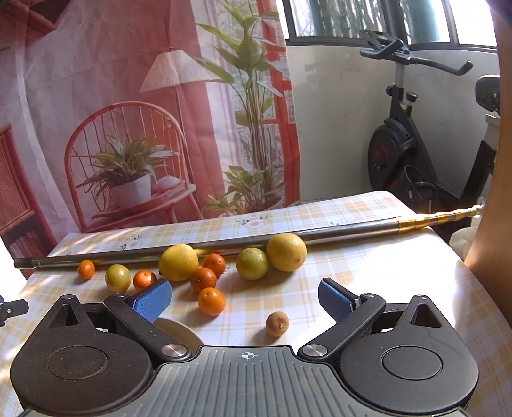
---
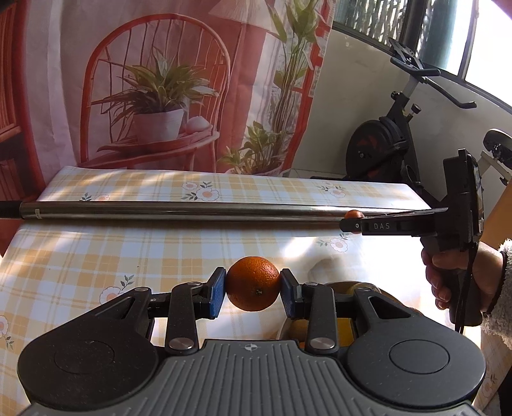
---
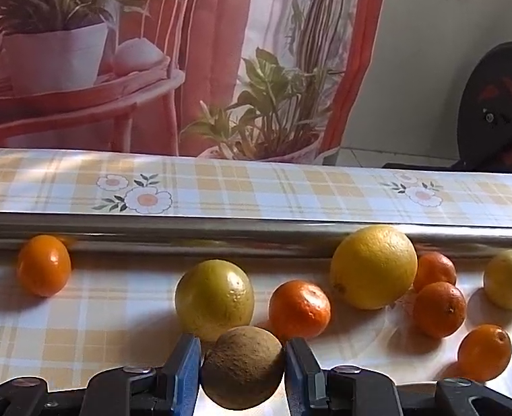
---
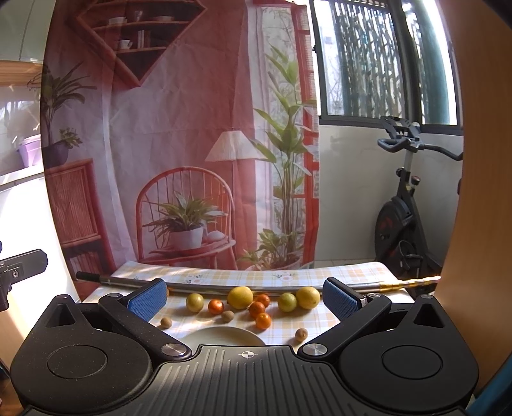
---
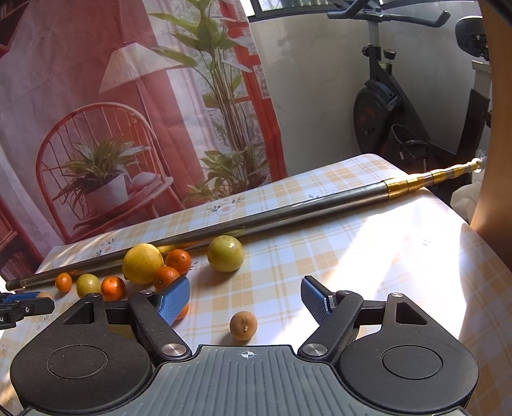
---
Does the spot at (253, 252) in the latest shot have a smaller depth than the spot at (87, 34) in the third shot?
Yes.
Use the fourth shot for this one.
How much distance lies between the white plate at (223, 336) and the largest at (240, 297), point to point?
Around 11.1 cm.
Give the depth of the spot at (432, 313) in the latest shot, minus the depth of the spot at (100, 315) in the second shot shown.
10.0 cm.
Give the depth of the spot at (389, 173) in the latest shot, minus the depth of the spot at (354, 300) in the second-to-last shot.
28.8 cm.
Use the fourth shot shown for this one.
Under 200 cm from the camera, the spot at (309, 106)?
Yes.
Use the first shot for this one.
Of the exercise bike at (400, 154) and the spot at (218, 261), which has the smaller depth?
The spot at (218, 261).
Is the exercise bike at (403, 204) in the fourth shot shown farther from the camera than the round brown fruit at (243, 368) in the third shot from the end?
Yes.
